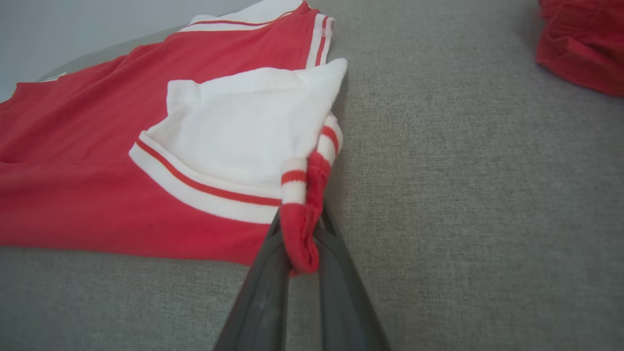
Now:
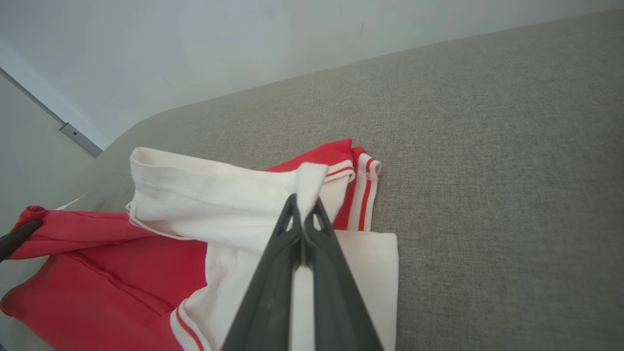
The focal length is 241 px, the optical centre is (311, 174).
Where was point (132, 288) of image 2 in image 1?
[63, 172]
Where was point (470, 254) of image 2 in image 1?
[403, 82]
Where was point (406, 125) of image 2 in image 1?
[351, 16]
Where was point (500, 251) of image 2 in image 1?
[426, 77]
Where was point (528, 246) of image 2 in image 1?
[447, 72]
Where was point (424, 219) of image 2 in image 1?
[367, 68]
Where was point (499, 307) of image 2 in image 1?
[427, 109]
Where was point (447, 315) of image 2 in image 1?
[387, 121]
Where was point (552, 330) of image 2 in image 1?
[468, 116]
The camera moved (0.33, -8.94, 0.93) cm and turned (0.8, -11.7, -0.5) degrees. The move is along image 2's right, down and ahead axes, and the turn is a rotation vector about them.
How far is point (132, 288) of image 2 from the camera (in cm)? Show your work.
Same point in image 1: (63, 172)
Lens distortion: too large to triangulate
Depth by eye ≈ 18.2 cm
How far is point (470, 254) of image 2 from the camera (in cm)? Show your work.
Same point in image 1: (403, 82)
Lens distortion: small
With the camera's turn undone = (403, 82) rotated by (-0.8, 11.7, 0.5) degrees = (465, 77)
Shift in y = 77 - 254 = -177 px
Pixels from centre = 77 - 174 = -97 px
Depth = (focal length · move down - pixels from centre · move ahead) / shift = (241 · (-8.94) - (-97) · 0.93) / (-177) = (-2154.54 - (-90.21)) / (-177) = -2064.33 / (-177) = 11.7 cm
